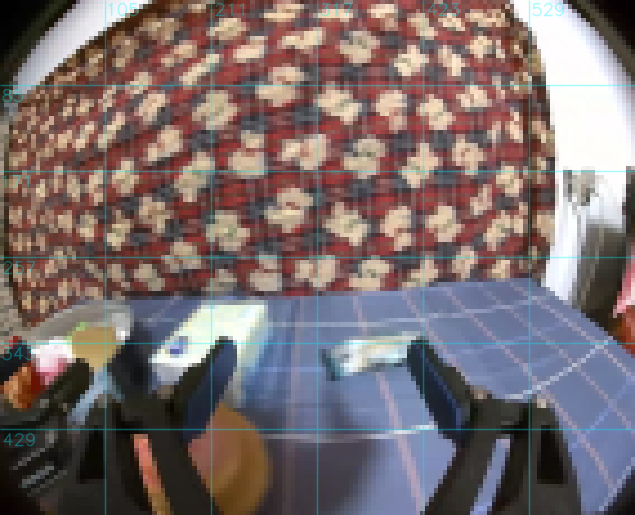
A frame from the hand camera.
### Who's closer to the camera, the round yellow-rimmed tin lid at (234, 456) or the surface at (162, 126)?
round yellow-rimmed tin lid at (234, 456)

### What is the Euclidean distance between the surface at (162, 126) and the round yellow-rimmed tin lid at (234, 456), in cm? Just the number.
45.7

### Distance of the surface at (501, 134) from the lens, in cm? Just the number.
34.4

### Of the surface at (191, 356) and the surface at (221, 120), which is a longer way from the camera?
surface at (221, 120)

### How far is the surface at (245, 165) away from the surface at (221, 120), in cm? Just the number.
9.0

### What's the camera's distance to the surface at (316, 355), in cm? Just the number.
27.5

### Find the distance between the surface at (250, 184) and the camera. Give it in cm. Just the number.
35.6

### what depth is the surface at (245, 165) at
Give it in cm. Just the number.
34.2

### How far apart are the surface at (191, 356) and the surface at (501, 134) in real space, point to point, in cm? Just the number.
64.3

